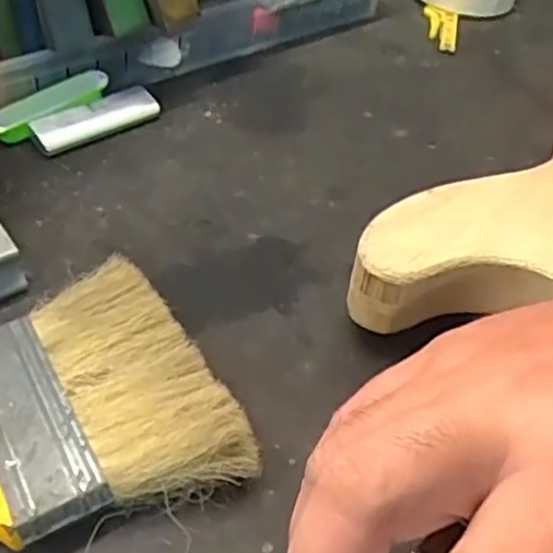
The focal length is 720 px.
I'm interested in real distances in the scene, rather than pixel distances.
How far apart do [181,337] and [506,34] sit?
1.355 ft

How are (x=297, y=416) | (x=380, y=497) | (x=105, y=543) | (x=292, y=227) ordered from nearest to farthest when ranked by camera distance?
(x=380, y=497) < (x=105, y=543) < (x=297, y=416) < (x=292, y=227)

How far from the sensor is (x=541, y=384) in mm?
183

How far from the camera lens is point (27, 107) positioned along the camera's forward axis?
438 mm

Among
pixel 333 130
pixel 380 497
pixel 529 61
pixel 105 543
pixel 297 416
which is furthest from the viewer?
pixel 529 61

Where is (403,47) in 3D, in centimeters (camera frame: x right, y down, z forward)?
(9.8, -17.7, 55.5)

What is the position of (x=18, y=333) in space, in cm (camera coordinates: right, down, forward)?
(-11.2, 2.5, 30.9)

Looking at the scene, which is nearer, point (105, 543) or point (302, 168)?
point (105, 543)

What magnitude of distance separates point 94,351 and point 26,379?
0.096 ft

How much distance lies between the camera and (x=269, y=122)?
0.466m

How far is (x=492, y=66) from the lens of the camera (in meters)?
0.542

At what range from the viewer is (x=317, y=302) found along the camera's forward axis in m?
0.356

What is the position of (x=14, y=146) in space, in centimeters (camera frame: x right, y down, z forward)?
(-16.0, -7.9, 43.5)

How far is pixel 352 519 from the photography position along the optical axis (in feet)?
0.529

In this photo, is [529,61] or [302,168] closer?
[302,168]

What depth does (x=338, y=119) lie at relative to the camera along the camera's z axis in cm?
47.8

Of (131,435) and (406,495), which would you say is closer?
(406,495)

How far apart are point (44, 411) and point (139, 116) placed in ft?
0.769

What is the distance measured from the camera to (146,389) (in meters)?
0.288

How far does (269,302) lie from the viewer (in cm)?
35.7

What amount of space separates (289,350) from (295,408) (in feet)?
0.106

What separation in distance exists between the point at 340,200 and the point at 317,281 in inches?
2.70

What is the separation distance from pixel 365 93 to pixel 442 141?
72mm
